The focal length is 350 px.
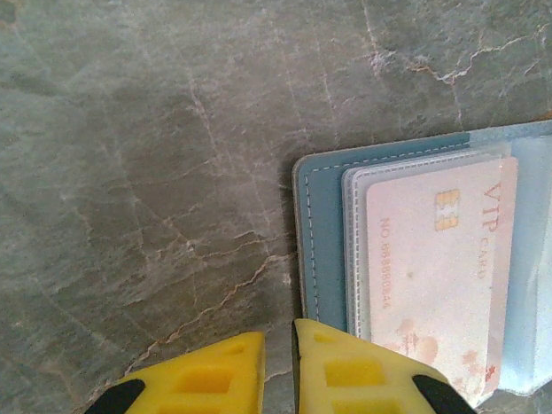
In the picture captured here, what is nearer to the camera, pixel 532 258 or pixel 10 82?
pixel 10 82

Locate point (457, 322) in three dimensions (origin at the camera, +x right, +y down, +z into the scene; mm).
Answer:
(59, 37, 112)

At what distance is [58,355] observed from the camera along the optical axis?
8.4 centimetres

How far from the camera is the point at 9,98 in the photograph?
70 mm

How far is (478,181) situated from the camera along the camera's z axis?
0.102 m

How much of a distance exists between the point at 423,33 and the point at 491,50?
2.7 cm

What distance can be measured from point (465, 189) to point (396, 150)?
0.93 inches

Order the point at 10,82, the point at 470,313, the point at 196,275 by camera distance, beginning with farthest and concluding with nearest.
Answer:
the point at 470,313
the point at 196,275
the point at 10,82

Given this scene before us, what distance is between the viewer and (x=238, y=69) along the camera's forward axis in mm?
84

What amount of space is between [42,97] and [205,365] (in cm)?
6.5

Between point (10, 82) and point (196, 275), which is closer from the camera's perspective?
point (10, 82)

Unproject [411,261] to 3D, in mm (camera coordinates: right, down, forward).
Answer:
(39, 16, 99)

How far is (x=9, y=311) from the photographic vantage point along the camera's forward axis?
78 millimetres

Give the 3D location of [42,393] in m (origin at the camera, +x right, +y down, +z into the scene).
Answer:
(-0.057, 0.046, 0.084)

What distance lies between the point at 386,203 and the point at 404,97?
3.3 cm

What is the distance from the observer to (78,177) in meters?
0.077

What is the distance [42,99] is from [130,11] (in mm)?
26

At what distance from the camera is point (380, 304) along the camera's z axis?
9.9 centimetres

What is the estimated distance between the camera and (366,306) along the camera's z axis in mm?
97

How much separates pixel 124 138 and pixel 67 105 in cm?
1.3

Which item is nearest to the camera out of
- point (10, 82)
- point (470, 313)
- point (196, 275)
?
point (10, 82)

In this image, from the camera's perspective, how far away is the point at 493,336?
4.73 inches

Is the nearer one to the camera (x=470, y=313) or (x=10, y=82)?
(x=10, y=82)
